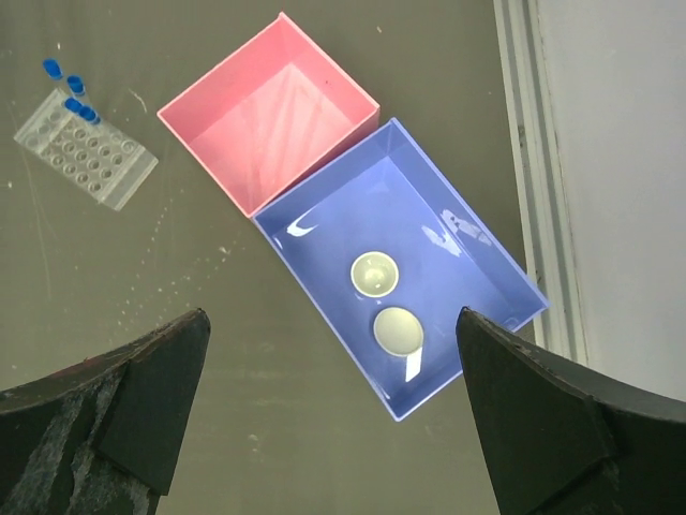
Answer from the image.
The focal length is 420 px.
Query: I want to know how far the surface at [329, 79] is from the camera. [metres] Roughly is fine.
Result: 0.45 metres
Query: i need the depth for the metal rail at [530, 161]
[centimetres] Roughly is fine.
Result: 47 centimetres
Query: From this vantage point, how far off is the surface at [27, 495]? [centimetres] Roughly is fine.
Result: 6 centimetres
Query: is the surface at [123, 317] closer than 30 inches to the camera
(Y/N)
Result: Y
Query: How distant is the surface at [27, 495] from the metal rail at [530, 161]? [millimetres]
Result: 505 millimetres
